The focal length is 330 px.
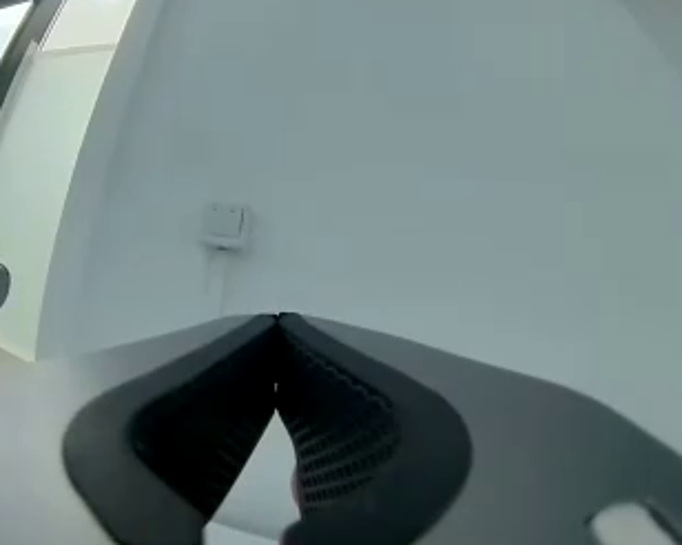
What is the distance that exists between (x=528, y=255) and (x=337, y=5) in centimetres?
63.6

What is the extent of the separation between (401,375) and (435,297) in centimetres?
49.9

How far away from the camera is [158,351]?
3.34 inches

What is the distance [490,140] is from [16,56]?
1773mm

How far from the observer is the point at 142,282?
0.561 metres

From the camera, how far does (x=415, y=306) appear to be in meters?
0.565

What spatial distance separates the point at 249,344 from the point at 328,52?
25.74 inches

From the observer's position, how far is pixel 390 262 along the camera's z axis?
0.568 metres

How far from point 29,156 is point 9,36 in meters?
0.797

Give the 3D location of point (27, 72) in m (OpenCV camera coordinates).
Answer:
(-1.350, -0.756, 0.867)

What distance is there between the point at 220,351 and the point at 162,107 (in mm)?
669

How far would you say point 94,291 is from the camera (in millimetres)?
558

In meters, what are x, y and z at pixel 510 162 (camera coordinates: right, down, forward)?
(0.318, -0.182, 0.575)

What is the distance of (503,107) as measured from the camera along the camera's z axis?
0.576 meters

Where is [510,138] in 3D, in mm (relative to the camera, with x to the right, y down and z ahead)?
(329, -230, 575)

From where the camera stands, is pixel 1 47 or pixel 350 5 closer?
pixel 350 5

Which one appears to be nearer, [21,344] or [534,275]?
[534,275]

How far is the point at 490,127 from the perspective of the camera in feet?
1.886

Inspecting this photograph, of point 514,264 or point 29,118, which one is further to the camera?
point 29,118

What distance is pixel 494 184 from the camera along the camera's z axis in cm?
57.3

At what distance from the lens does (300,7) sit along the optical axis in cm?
56.9
